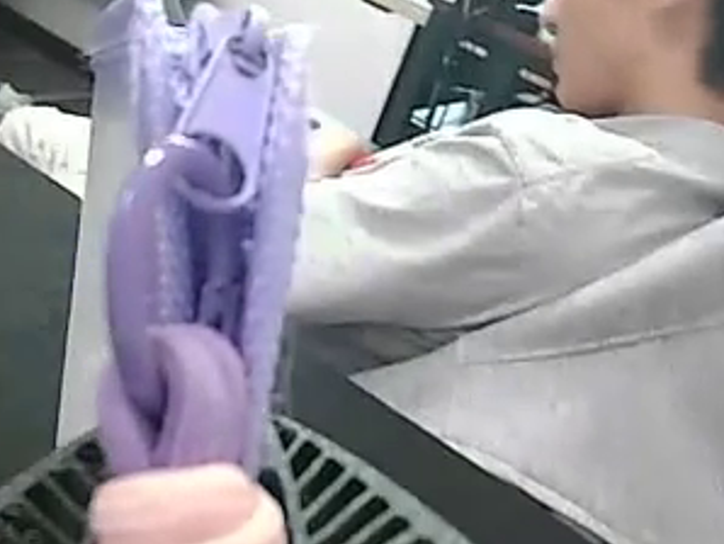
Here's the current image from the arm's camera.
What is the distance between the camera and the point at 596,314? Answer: 705 mm
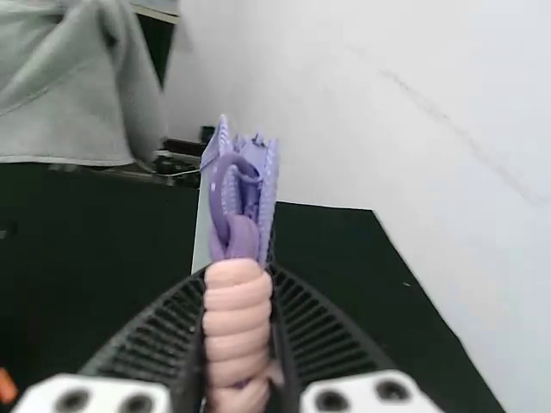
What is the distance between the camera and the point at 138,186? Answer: 582 mm
